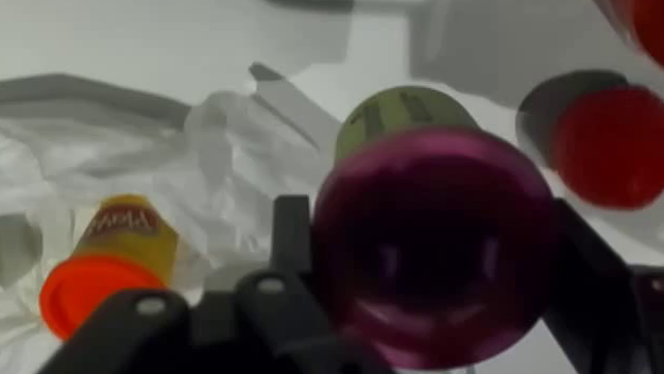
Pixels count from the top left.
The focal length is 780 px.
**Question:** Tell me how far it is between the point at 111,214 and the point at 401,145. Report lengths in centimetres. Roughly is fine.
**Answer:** Around 20 centimetres

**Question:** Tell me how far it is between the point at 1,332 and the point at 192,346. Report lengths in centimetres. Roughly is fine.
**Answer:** Around 30 centimetres

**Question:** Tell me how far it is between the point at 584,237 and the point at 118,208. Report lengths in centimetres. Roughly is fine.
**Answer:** Around 22 centimetres

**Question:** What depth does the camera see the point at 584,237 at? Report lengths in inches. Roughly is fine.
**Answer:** Around 6 inches

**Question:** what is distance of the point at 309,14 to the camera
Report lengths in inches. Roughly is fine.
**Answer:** Around 11 inches

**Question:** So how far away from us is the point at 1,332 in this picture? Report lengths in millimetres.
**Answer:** Around 373 millimetres

